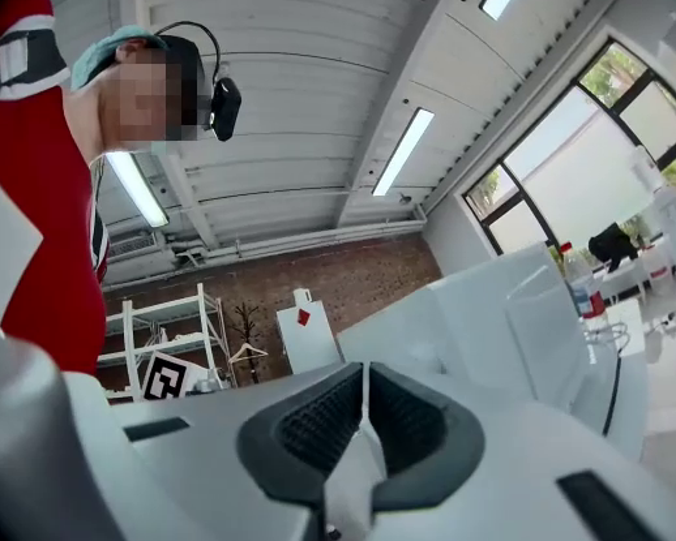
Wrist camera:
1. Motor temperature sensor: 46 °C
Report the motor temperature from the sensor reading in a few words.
46 °C
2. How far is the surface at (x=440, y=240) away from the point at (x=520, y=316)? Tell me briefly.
approx 3.70 metres
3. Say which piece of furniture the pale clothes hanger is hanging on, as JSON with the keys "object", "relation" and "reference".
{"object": "clothes hanger", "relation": "on", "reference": "dark coat stand"}
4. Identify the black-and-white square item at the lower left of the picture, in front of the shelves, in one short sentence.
It is a board with a black-and-white square marker pattern printed on it.
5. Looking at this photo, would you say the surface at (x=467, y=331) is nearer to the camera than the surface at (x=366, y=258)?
yes
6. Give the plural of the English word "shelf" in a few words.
Shelves
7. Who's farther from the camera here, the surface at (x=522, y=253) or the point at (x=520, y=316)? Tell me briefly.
Farther: the surface at (x=522, y=253)
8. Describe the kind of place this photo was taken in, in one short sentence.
It is an indoor workspace with a brick wall, a white ceiling and large windows.
